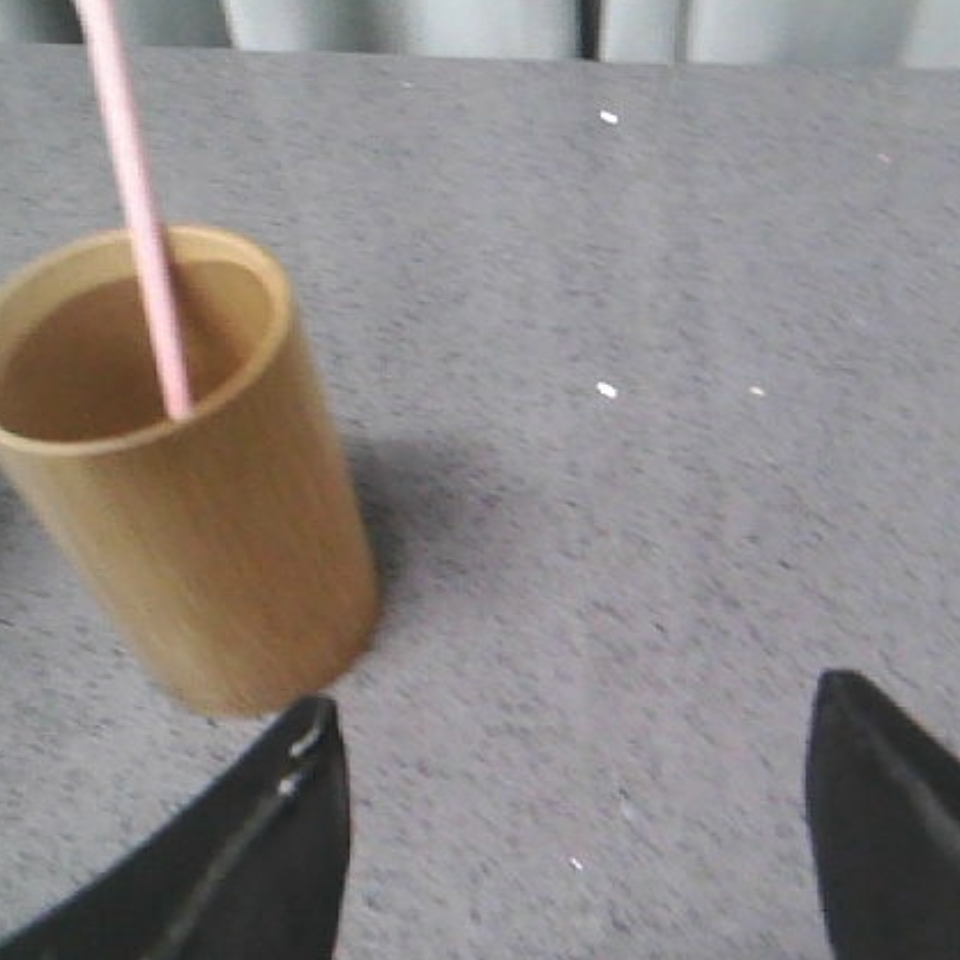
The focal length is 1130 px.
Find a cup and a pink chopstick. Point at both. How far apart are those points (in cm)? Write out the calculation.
Cup: at (215, 532), depth ≈ 28.2 cm
Pink chopstick: at (132, 162), depth ≈ 29.0 cm
Offset in the image plane ≈ 9.7 cm
Depth offset = 29.0 - 28.2 = 0.8 cm
Total distance = √(offset in the image plane² + depth offset²) = √(9.7² + 0.8²) = 9.7 cm
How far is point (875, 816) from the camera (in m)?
0.09
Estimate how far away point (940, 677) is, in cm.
35.2
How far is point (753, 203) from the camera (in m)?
0.51
